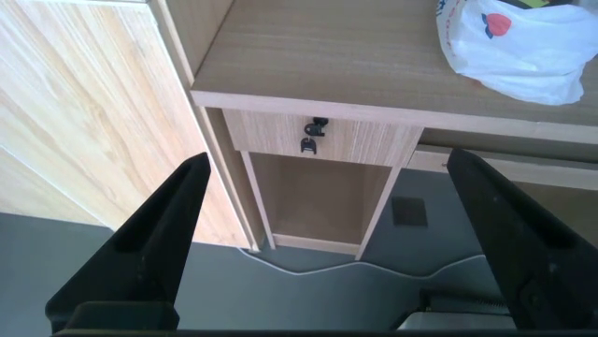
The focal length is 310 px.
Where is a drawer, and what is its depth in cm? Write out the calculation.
Pixel: (358, 141)
Edge pixels: (229, 129), (403, 146)
Apparent span = √((403 − 229)² + (146 − 129)²) = 175 px
Real span ≈ 27.5 cm
Distance from the camera = focal length × real span / apparent span = 310 × 27.5 / 175 = 48.7 cm
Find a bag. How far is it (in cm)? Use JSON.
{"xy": [524, 50], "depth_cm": 32.5}
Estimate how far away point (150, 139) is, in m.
0.533
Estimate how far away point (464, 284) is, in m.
0.939
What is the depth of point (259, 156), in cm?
65.6
